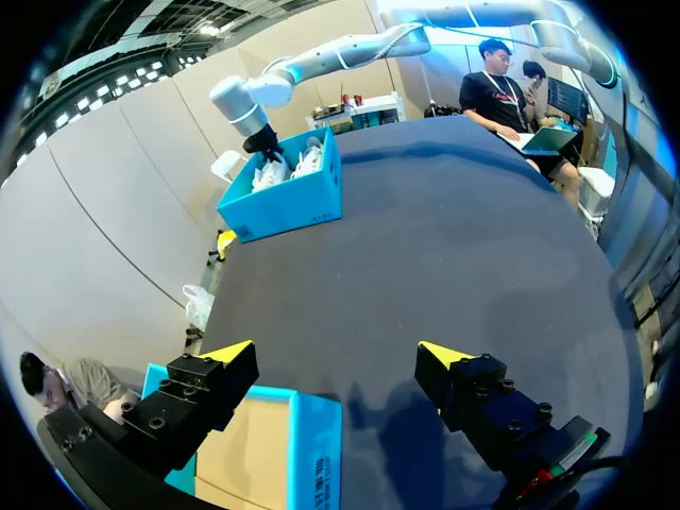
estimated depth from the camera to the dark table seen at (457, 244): 0.396 meters
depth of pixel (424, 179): 0.558 meters
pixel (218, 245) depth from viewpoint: 1.886 meters
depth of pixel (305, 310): 0.410 meters
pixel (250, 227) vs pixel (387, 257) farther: pixel (250, 227)
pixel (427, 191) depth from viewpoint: 0.519 meters
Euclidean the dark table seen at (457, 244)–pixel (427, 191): 0.189 meters
